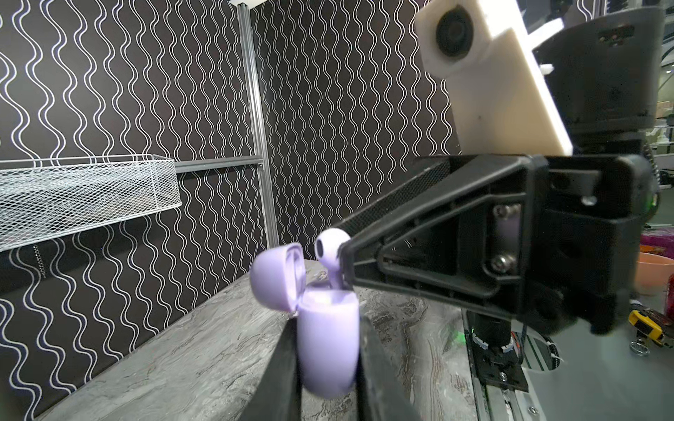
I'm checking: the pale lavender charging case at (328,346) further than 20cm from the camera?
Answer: No.
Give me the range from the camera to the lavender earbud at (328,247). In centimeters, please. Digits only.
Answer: 9.6
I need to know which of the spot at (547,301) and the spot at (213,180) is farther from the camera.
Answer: spot at (213,180)
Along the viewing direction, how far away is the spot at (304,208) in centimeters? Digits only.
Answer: 97.9
